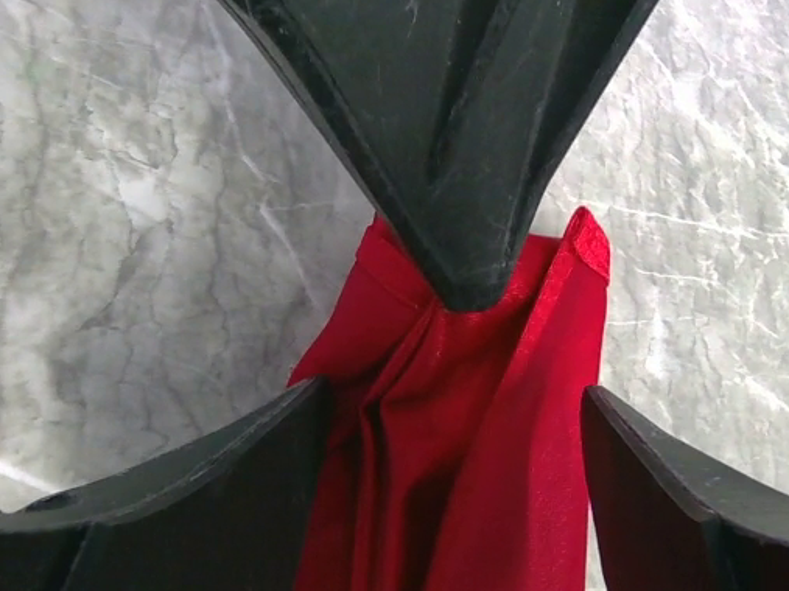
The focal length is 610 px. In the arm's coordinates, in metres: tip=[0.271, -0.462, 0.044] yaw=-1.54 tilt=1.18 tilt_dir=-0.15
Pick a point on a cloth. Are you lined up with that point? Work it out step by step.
Cloth: at (442, 576)
Spot straight below the gripper: (430, 407)
Error right in the picture ~ 0.004 m
Error up in the picture ~ -0.043 m
Picture right, in the arm's axes = (cos(yaw), sin(yaw)) = (cos(-1.54), sin(-1.54)) = (0.031, -1.000)
Picture up, in the arm's axes = (-sin(yaw), cos(yaw)) = (1.000, 0.031)
Move = error right * picture right + error up * picture up = 0.004 * (0.031, -1.000) + (-0.043) * (1.000, 0.031) = (-0.043, -0.005) m
New position = tip + move = (0.271, -0.462) + (-0.043, -0.005) = (0.228, -0.467) m
Distance to move = sqrt((-0.043)**2 + (-0.005)**2) = 0.043 m
Lined up (within 0.02 m)? 0.043 >= 0.02, so no
